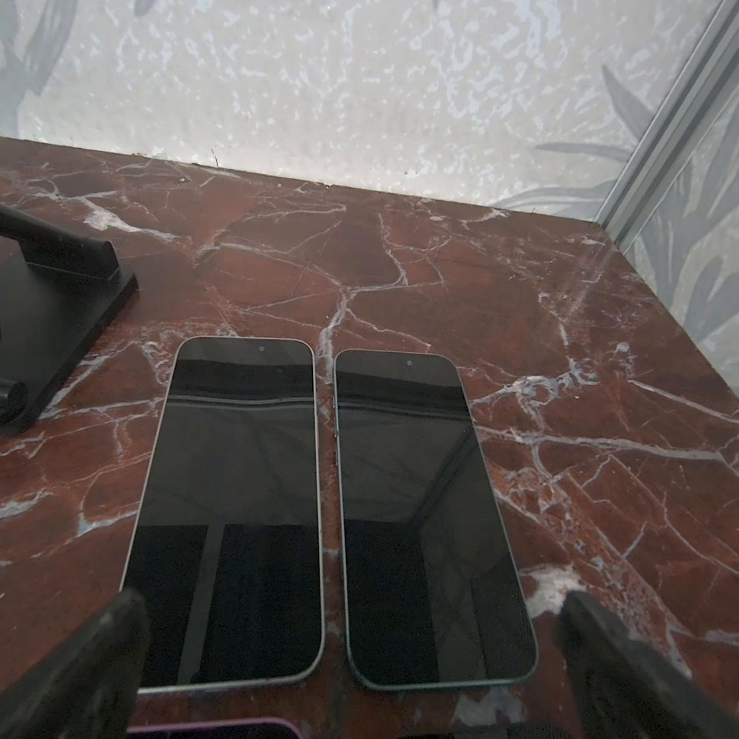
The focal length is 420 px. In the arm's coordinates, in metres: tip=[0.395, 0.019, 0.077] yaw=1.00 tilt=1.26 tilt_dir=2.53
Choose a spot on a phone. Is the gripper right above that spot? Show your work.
Phone: pixel (438, 622)
Going straight down, the gripper lands at: (317, 681)
Error right in the picture ≈ 0.044 m
Error up in the picture ≈ 0.016 m
Picture right, in the arm's axes = (cos(yaw), sin(yaw)) = (cos(1.00), sin(1.00)) = (0.540, 0.841)
Picture up, in the arm's axes = (-sin(yaw), cos(yaw)) = (-0.841, 0.540)
Move = error right * picture right + error up * picture up = 0.044 * (0.540, 0.841) + 0.016 * (-0.841, 0.540) = (0.010, 0.046) m
Target = tip + move = (0.395, 0.019) + (0.010, 0.046) = (0.405, 0.065) m
Distance to move = sqrt(0.010^2 + 0.046^2) = 0.047 m
Lined up (within 0.02 m)? 0.047 >= 0.02, so no
